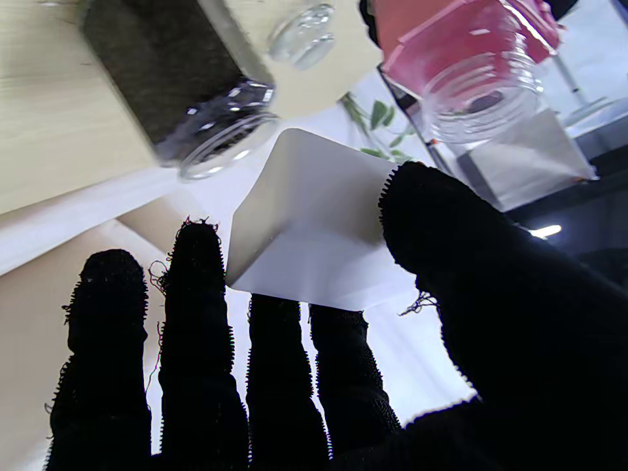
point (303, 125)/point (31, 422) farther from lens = Point (303, 125)
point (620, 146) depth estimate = 147.8 inches
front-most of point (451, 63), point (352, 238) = Point (352, 238)
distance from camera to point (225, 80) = 9.4 inches
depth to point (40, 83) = 11.1 inches
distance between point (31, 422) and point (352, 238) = 18.8 inches
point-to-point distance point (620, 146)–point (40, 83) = 188.5 inches
